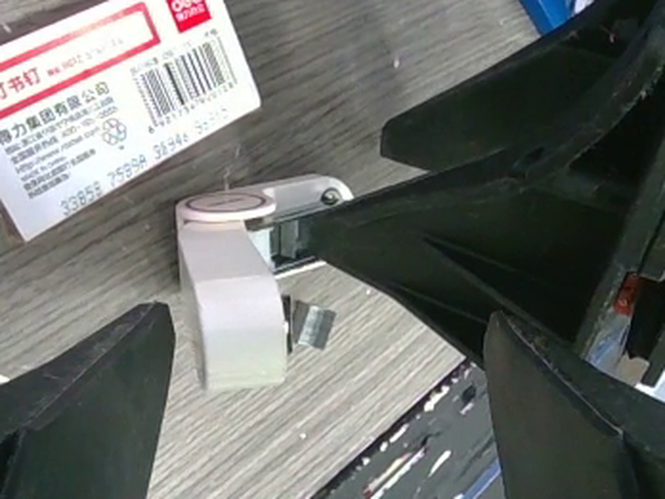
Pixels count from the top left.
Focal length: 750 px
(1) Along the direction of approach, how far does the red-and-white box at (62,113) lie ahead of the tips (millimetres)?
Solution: 38 millimetres more.
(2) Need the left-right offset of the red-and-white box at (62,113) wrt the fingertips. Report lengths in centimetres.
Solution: Around 5.6 centimetres left.
